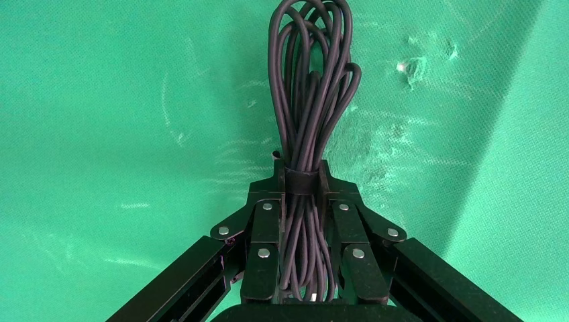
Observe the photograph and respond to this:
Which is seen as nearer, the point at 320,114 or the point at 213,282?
the point at 213,282

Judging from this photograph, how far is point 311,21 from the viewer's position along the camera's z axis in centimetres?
14.5

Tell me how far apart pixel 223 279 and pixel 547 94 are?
18.2 centimetres

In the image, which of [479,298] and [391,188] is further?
[391,188]

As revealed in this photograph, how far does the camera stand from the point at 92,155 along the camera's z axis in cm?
18.1

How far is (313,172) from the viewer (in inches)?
5.84

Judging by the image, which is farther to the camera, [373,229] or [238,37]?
[238,37]

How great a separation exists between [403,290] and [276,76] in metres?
0.104

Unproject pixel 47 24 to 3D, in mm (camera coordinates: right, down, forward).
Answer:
(-135, -80, 165)

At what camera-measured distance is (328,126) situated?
0.144 metres

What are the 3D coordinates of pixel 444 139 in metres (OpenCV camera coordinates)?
(0.088, -0.014, 0.160)

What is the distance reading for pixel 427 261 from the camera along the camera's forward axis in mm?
94

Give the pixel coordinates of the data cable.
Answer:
[308,100]

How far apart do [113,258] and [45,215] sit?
5.3 cm

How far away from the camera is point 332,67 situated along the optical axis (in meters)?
0.135

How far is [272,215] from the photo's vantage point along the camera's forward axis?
11.5cm

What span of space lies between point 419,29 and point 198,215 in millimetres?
163

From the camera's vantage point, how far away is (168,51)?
162 mm
